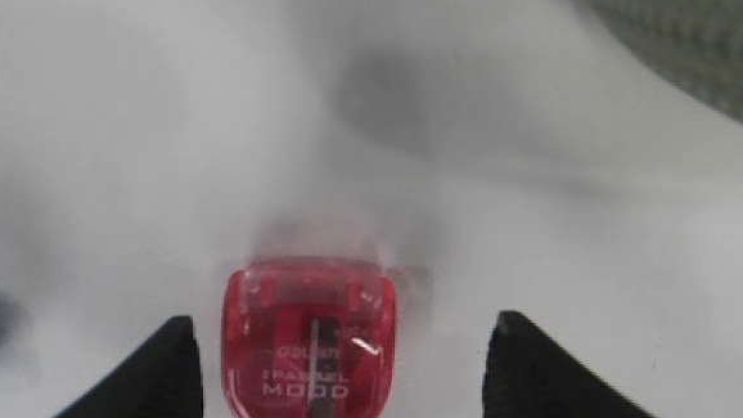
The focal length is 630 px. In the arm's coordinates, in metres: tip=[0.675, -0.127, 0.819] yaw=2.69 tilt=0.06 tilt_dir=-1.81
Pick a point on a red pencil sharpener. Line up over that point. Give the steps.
Red pencil sharpener: pixel (307, 320)
Going straight down, the gripper lands at: (339, 307)
Error right in the picture: about -0.007 m
Error up in the picture: about -0.002 m
Picture right, in the arm's axes = (cos(yaw), sin(yaw)) = (cos(2.69), sin(2.69)) = (-0.900, 0.436)
Picture up, in the arm's axes = (-sin(yaw), cos(yaw)) = (-0.436, -0.900)
Move = error right * picture right + error up * picture up = -0.007 * (-0.900, 0.436) + (-0.002) * (-0.436, -0.900) = (0.007, -0.001) m
Goal = tip + move = (0.675, -0.127) + (0.007, -0.001) = (0.682, -0.128) m
Length of the move = sqrt(0.007^2 + (-0.001)^2) = 0.007 m
Lined up before moving (within 0.02 m)? 0.007 < 0.02, so yes
